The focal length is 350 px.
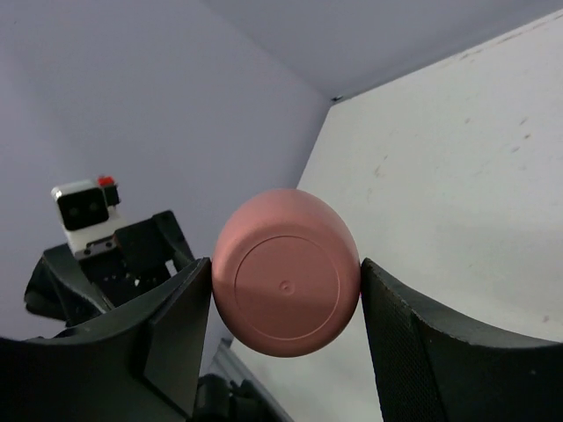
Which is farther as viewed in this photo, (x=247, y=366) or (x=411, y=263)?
(x=247, y=366)

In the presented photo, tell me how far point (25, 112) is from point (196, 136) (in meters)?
0.341

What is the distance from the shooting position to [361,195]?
67.8 cm

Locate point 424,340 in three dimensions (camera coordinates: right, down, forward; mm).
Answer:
(30, 27, 75)

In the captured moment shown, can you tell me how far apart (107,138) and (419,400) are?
82.7cm

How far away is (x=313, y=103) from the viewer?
997 millimetres

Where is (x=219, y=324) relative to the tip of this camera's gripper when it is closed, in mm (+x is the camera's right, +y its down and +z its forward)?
(-178, 263, 746)

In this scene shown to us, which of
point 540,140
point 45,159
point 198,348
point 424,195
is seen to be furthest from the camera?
point 45,159

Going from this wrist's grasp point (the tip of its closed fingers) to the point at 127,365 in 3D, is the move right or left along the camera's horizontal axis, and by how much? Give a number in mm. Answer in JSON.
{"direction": "left", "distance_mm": 31}

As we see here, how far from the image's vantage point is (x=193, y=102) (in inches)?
32.97

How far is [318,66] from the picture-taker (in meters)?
0.893

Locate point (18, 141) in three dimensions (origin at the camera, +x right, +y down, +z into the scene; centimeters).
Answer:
(-53.8, -14.8, 68.0)

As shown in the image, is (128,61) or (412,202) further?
(128,61)

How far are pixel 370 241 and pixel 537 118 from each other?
293 millimetres

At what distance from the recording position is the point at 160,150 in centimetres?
80.6

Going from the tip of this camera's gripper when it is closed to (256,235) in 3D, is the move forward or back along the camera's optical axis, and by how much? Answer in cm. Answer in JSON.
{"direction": "back", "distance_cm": 2.6}

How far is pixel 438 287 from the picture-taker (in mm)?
451

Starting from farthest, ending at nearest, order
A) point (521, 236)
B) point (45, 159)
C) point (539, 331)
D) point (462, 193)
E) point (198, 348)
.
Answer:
point (45, 159)
point (462, 193)
point (521, 236)
point (539, 331)
point (198, 348)

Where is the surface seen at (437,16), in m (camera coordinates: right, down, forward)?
(0.268, -0.360, 0.615)

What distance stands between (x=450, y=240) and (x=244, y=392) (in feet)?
1.619

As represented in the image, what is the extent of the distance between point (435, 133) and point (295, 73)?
510mm

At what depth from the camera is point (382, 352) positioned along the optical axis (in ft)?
0.362

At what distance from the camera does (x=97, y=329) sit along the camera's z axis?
0.072 meters

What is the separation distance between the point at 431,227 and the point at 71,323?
1.487 feet

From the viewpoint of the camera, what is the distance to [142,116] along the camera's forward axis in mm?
786

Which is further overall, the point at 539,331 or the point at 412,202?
the point at 412,202

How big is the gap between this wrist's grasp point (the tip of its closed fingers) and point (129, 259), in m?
0.237
